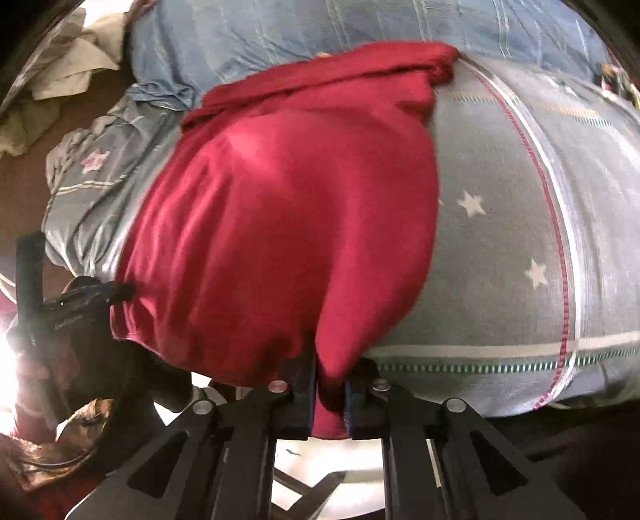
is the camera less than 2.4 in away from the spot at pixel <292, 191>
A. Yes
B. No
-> B
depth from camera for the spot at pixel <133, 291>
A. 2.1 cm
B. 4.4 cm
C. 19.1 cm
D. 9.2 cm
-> C
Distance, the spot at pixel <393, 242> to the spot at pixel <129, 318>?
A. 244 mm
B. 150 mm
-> A
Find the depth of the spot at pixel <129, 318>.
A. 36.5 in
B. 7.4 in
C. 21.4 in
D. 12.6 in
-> B
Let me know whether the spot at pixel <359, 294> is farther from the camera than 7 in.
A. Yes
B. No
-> B
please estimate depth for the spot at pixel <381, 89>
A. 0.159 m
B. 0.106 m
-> A
